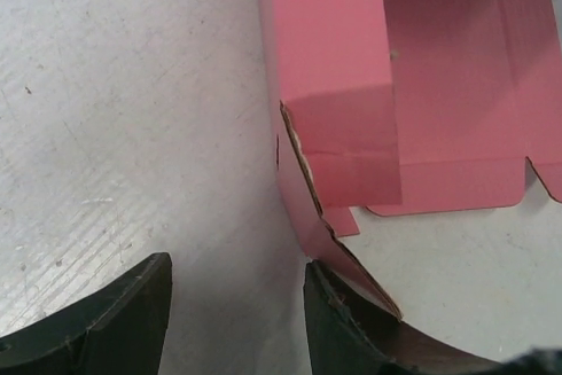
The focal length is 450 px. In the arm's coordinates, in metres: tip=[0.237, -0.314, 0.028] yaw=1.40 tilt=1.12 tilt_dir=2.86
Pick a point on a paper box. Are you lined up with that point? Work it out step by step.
Paper box: at (460, 73)
Spot straight below the gripper: (229, 271)
Gap right in the picture ~ 0.098 m
Gap up in the picture ~ 0.088 m
Picture right, in the arm's axes = (cos(yaw), sin(yaw)) = (cos(1.40), sin(1.40)) = (0.170, 0.985)
Picture up, in the arm's axes = (-sin(yaw), cos(yaw)) = (-0.985, 0.170)
Move = gap right * picture right + gap up * picture up = 0.098 * (0.170, 0.985) + 0.088 * (-0.985, 0.170) = (-0.070, 0.111) m
Goal = tip + move = (0.237, -0.314) + (-0.070, 0.111) = (0.167, -0.203) m
Distance to move = sqrt((-0.070)**2 + 0.111**2) = 0.131 m
Lined up (within 0.02 m)? 0.131 >= 0.02, so no
